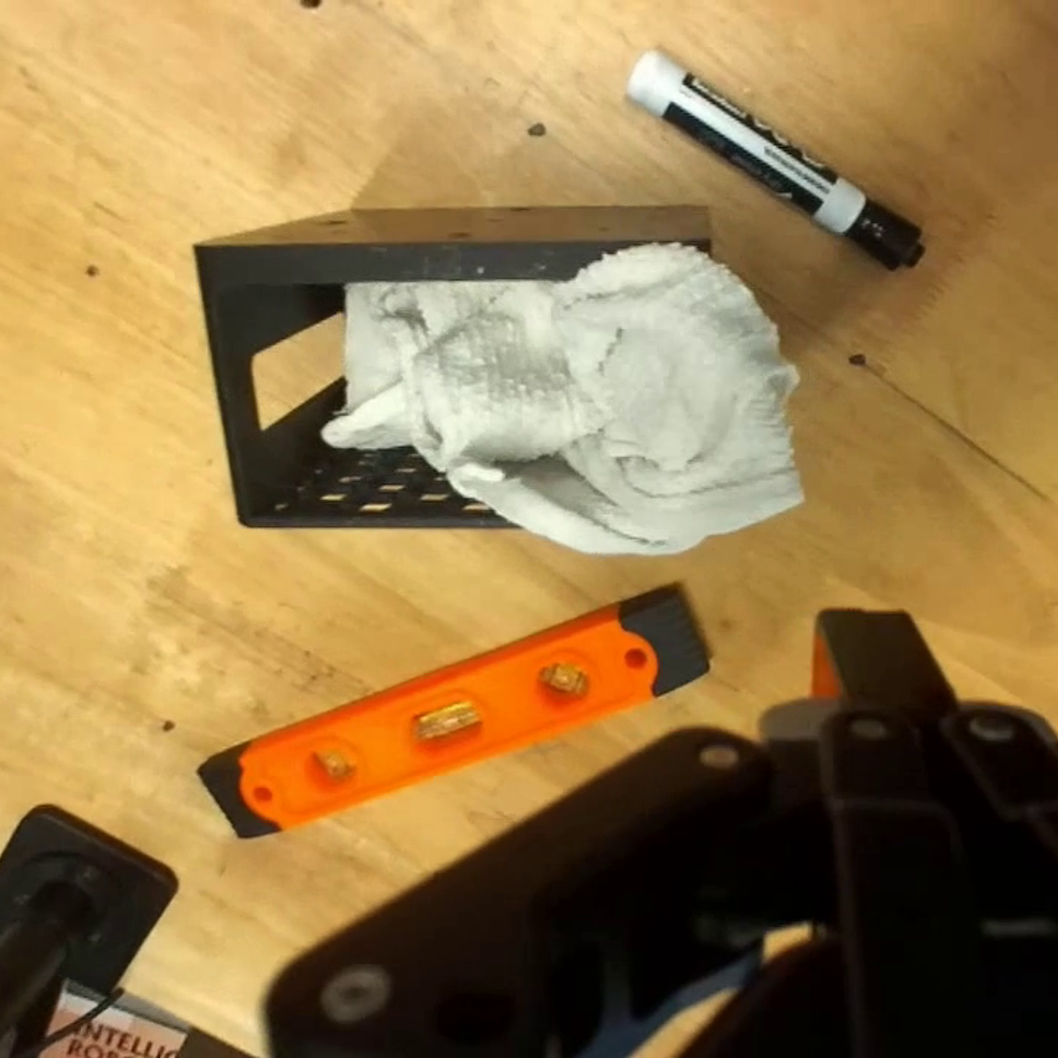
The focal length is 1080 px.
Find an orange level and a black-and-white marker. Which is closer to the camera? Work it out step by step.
Orange level: pixel (450, 719), depth ≈ 46.3 cm
Black-and-white marker: pixel (773, 159), depth ≈ 37.5 cm
Comparison: 37.5 < 46.3
Closer: black-and-white marker
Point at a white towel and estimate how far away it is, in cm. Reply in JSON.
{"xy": [669, 391], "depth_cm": 26.3}
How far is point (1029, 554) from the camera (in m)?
0.443
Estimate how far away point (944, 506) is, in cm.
43.7
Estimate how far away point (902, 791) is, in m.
0.113
